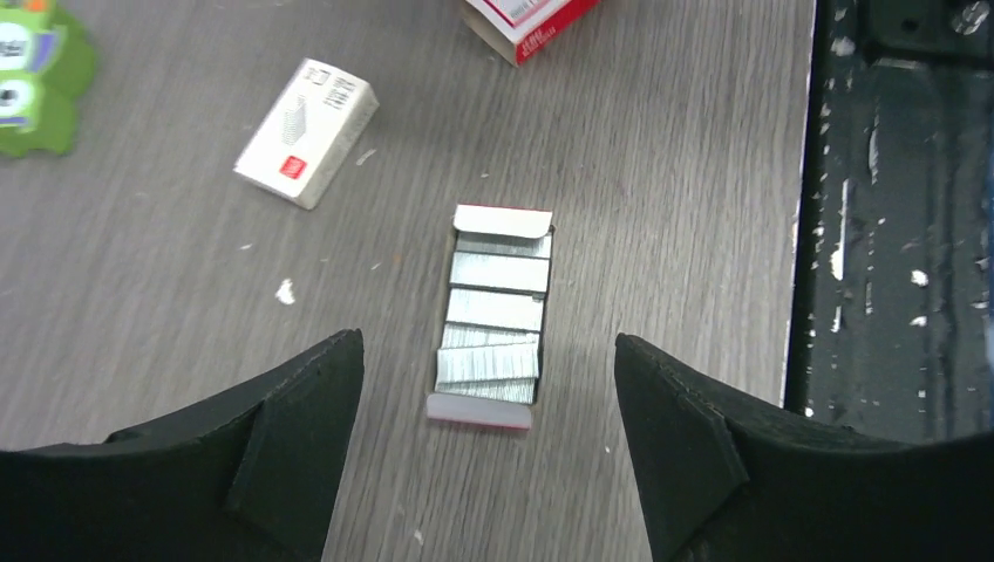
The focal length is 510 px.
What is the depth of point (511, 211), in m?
0.187
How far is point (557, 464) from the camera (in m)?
0.178
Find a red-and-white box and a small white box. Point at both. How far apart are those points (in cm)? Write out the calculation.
Red-and-white box: at (516, 24), depth ≈ 20.6 cm
Small white box: at (291, 158), depth ≈ 19.6 cm
Gap in the image plane ≈ 10.5 cm
Depth gap = 20.6 - 19.6 = 1.0 cm
Total distance = √(gap in the image plane² + depth gap²) = √(10.5² + 1.0²) = 10.5 cm
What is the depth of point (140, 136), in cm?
22.3
